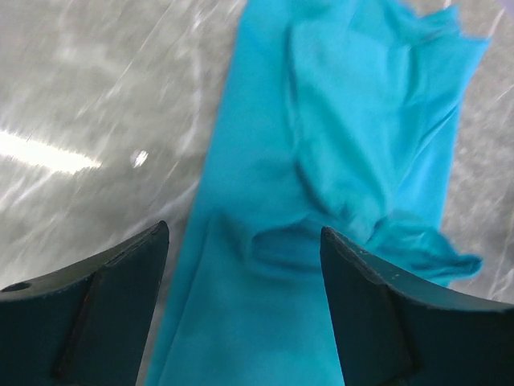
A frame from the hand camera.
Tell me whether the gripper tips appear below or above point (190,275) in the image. above
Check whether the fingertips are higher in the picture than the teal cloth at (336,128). no
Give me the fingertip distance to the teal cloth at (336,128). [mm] ~107 millimeters
